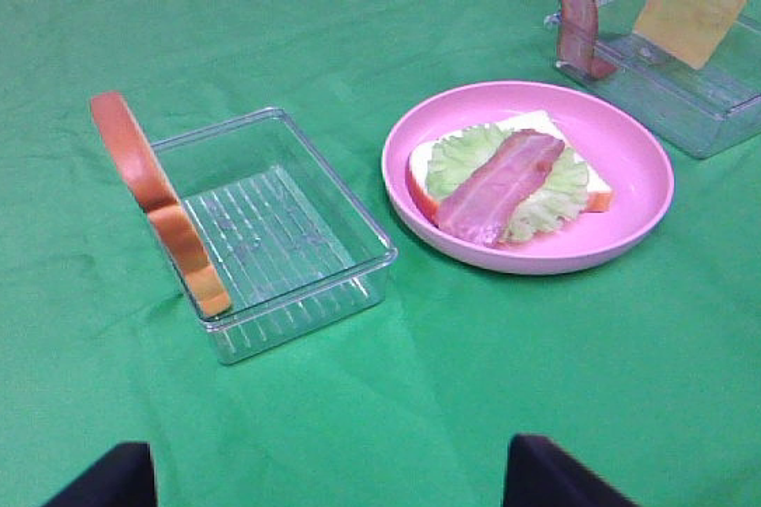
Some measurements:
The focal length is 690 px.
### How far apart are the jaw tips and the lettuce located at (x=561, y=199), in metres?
0.423

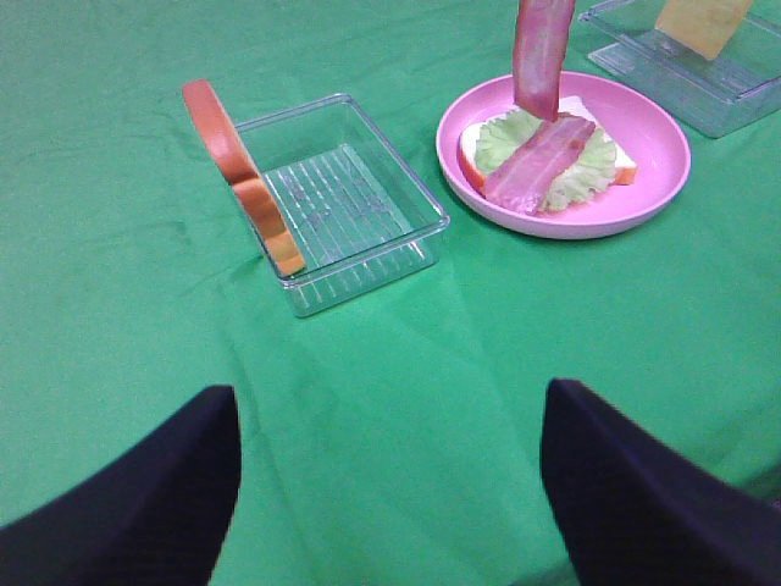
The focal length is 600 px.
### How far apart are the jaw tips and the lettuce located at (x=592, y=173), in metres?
0.423

